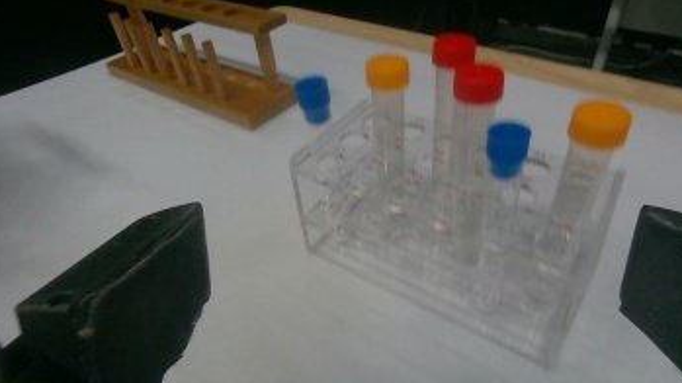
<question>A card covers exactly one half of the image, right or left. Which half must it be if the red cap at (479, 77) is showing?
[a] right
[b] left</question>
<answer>[b] left</answer>
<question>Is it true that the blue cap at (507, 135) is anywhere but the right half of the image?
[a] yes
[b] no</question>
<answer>[b] no</answer>
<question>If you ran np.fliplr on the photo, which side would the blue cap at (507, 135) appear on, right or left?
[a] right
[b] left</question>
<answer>[b] left</answer>
